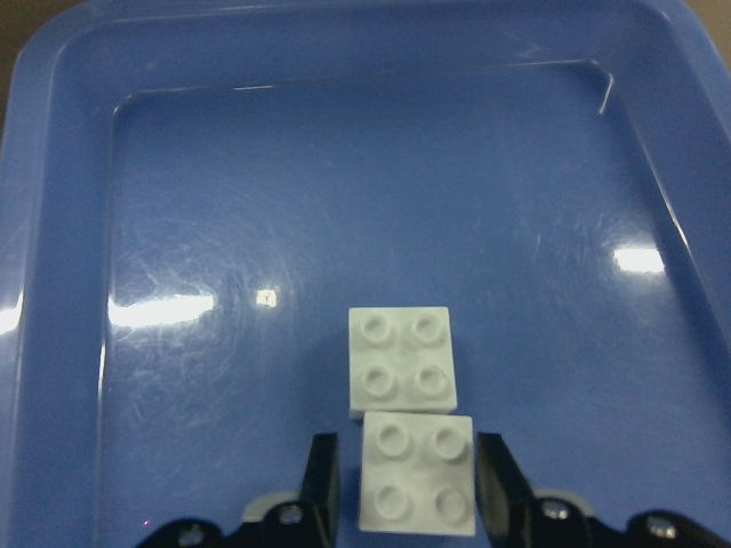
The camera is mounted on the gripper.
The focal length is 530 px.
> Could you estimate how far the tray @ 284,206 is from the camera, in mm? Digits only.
206
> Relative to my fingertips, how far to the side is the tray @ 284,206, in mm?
44 to the left
